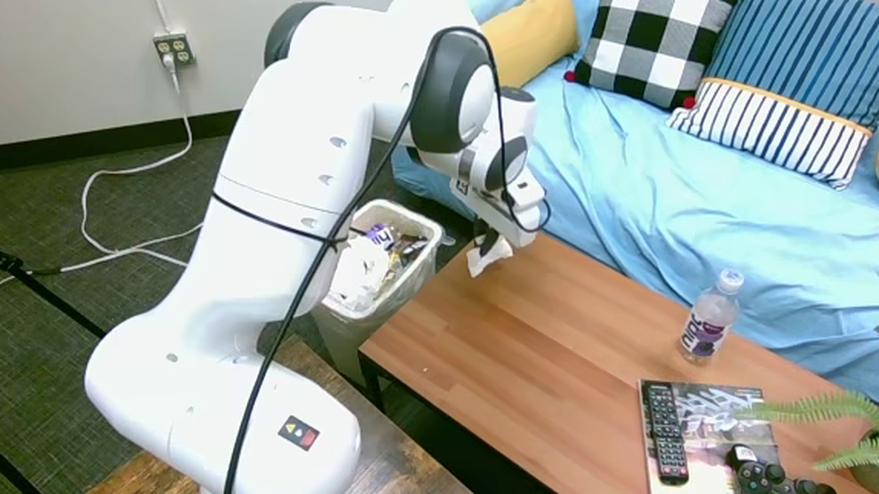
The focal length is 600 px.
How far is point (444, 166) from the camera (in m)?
0.916
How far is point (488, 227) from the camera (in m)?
1.103
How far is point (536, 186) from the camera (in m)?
1.011
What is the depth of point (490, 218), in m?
1.077
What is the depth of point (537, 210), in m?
1.018
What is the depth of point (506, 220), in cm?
104.0
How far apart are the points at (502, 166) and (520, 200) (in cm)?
11.7
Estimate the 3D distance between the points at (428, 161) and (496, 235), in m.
0.249
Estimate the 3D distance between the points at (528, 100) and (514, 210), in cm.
18.5
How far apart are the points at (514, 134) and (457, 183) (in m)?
0.234
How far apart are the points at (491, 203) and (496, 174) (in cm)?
18.0
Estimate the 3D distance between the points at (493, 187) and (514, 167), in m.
0.045
